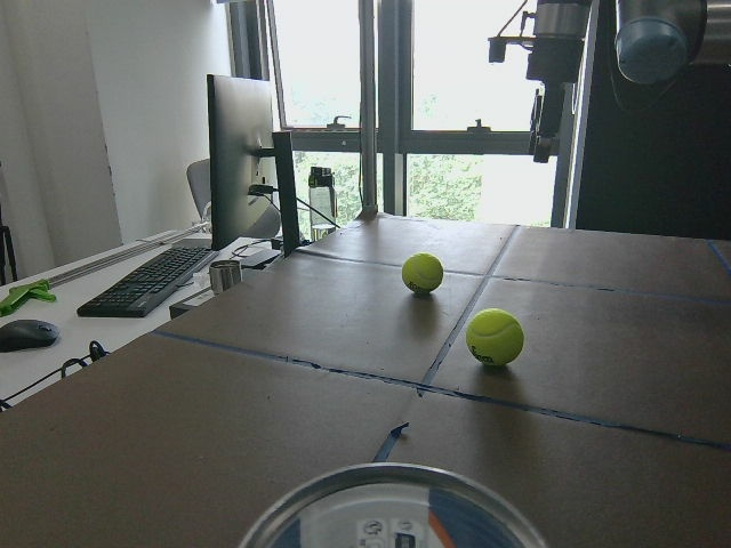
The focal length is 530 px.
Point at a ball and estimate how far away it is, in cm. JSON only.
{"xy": [496, 336], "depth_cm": 60.8}
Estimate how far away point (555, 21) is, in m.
0.726
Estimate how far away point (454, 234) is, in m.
1.229
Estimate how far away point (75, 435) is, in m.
0.522
